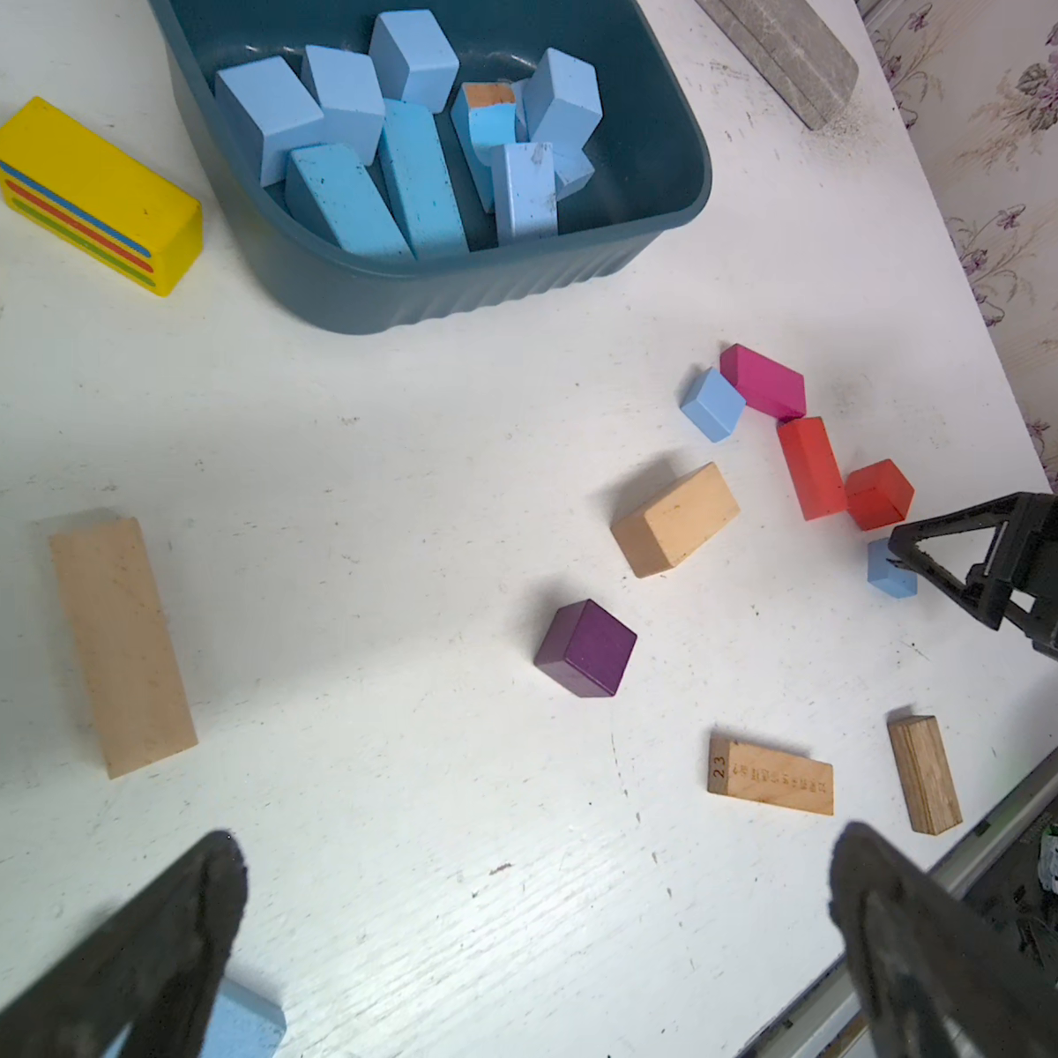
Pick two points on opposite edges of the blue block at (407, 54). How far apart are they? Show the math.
Physical size ≈ 4.2 cm
Opposite edges: (370, 42), (457, 70)
Size in pixels = sqrt((457 - 370)^2 + (70 - 42)^2) = 91 px
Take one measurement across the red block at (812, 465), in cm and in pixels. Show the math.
Physical size ≈ 6.0 cm
Opposite edges: (797, 419), (828, 514)
Size in pixels = sqrt((828 - 797)^2 + (514 - 419)^2) = 100 px
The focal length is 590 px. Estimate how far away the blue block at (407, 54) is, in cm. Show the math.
Distance = focal length * physical size / size in pixels = 590 * 4.2 / 91 = 27.2 cm
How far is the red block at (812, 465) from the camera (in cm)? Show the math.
Distance = focal length * physical size / size in pixels = 590 * 6.0 / 100 = 35.4 cm
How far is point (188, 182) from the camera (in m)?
0.251
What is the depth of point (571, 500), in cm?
30.2
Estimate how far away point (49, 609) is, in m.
0.195
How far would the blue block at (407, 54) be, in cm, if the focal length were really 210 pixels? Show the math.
Distance = focal length * physical size / size in pixels = 210 * 4.2 / 91 = 9.7 cm
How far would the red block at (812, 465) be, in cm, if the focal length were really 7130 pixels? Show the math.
Distance = focal length * physical size / size in pixels = 7130 * 6.0 / 100 = 427.8 cm
